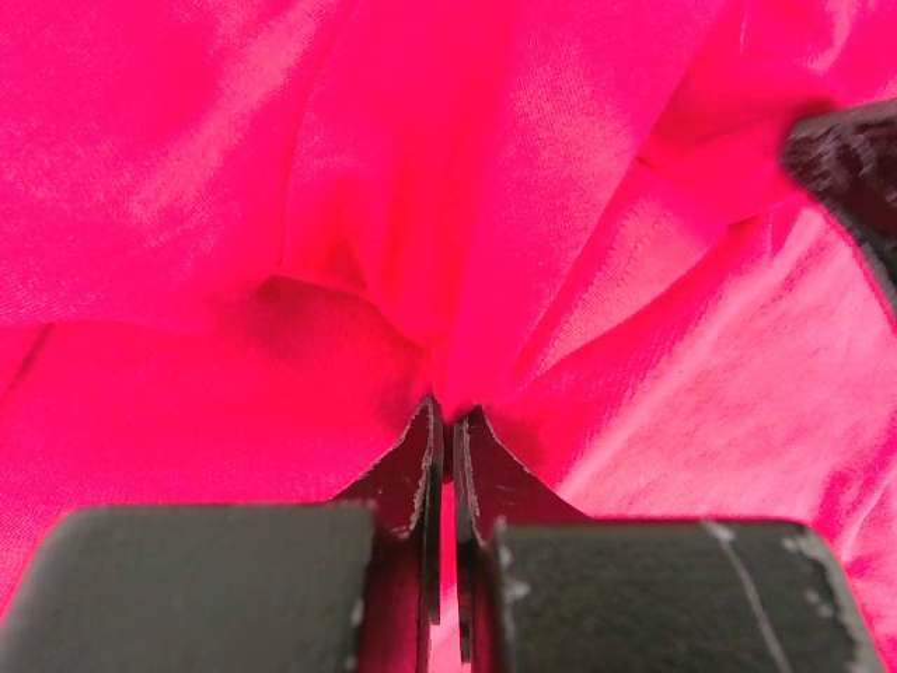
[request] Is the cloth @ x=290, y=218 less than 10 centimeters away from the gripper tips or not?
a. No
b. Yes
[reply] b
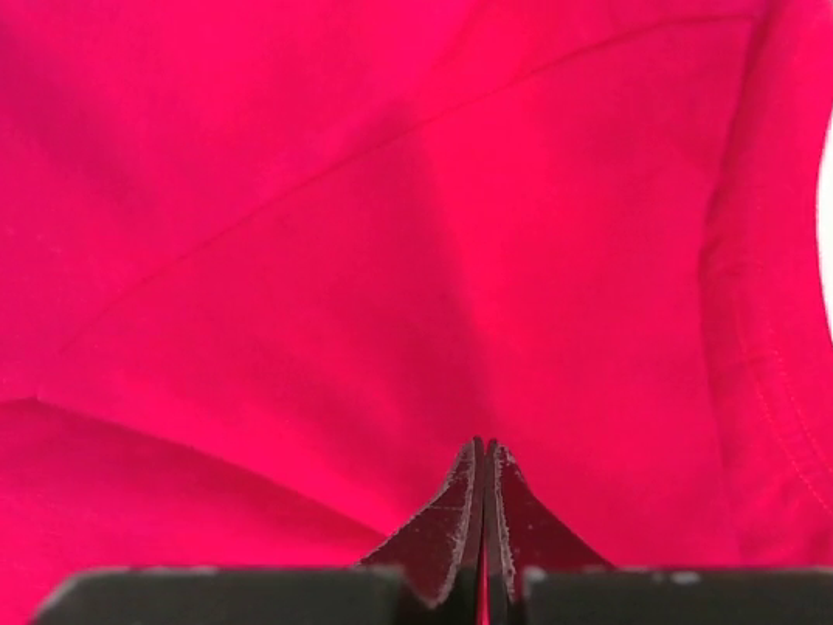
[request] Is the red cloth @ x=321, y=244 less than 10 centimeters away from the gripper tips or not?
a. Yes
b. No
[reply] a
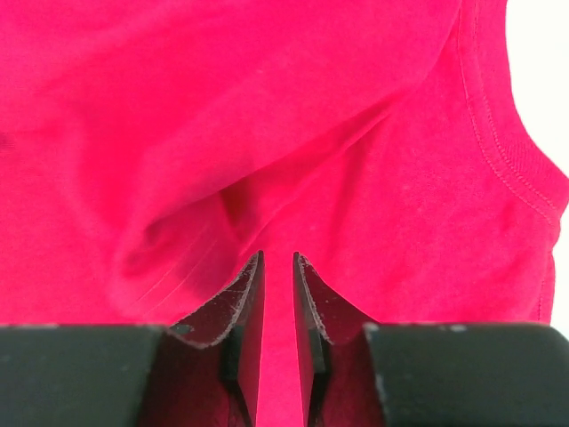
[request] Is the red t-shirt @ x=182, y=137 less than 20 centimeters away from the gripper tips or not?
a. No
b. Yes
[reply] b
